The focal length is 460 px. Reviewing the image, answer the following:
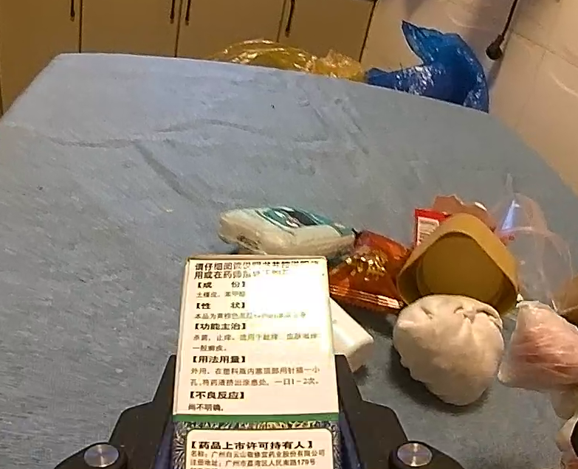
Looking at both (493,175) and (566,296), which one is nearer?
(566,296)

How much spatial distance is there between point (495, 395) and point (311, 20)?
1599mm

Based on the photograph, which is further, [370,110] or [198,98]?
[370,110]

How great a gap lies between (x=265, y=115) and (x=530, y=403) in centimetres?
38.4

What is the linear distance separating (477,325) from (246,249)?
0.447 feet

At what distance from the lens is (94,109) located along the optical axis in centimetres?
42.2

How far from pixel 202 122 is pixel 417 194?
0.22 m

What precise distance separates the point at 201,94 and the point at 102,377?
385 millimetres

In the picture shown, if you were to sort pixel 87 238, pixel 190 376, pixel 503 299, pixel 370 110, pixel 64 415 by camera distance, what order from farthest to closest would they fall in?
pixel 370 110, pixel 87 238, pixel 503 299, pixel 64 415, pixel 190 376

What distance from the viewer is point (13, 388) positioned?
178 mm

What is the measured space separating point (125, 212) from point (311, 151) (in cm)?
20.3

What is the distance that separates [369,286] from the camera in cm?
26.5

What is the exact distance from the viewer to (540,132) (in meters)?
0.77

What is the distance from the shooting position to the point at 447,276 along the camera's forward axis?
0.26m

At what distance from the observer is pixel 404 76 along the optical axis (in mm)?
906

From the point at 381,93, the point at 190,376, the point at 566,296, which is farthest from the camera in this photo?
the point at 381,93

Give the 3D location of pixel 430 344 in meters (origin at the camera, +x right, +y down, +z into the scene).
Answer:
(0.072, 0.054, 0.216)

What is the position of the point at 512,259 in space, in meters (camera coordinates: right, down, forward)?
(0.137, 0.015, 0.254)

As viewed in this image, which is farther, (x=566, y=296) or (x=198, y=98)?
(x=198, y=98)

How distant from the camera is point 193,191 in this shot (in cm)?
34.2

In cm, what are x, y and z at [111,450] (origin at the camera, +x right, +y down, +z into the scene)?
(-3.3, 4.1, 7.4)

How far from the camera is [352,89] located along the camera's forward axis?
2.069 ft

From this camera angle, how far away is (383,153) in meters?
0.47
